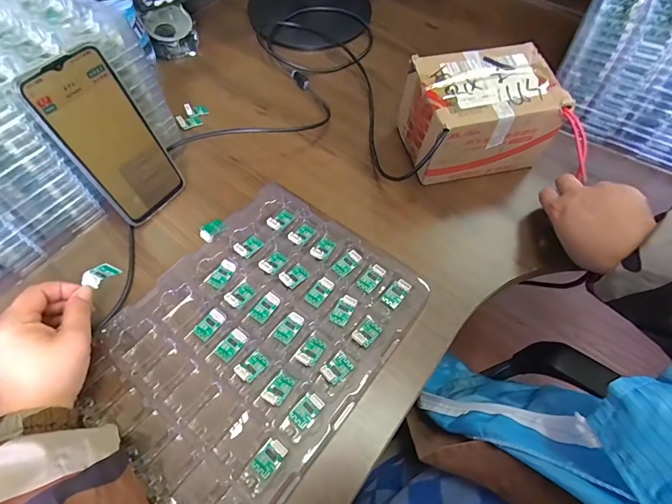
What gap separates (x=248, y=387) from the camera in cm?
33.4

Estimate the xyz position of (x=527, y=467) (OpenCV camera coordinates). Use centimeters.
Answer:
(10.7, 12.0, 21.7)

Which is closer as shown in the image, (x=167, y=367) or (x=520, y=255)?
(x=167, y=367)

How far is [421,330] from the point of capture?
1.197ft

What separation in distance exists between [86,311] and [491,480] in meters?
0.33

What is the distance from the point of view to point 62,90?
0.32 meters

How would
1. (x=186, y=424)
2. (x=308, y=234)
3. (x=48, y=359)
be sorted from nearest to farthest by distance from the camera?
(x=48, y=359)
(x=186, y=424)
(x=308, y=234)

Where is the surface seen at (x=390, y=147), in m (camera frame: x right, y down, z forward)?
(0.068, -0.131, 0.489)

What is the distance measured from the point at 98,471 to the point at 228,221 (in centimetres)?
24.3

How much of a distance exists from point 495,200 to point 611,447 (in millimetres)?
314

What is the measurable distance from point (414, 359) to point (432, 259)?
4.36 inches

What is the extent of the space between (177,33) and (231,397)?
0.51 metres

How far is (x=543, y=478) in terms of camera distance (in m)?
0.20

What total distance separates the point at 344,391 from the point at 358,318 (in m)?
0.06

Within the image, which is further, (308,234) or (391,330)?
(308,234)

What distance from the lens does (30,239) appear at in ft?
1.26

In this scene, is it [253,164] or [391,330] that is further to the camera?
[253,164]

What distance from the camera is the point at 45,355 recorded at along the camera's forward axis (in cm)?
28.6

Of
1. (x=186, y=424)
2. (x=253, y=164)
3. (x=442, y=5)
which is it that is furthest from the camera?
(x=442, y=5)

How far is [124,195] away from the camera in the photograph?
0.39 metres

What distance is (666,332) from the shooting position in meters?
0.30

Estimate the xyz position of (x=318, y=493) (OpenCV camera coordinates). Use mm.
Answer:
(-13, 184, 296)

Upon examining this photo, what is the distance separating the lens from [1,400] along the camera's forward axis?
0.28 meters
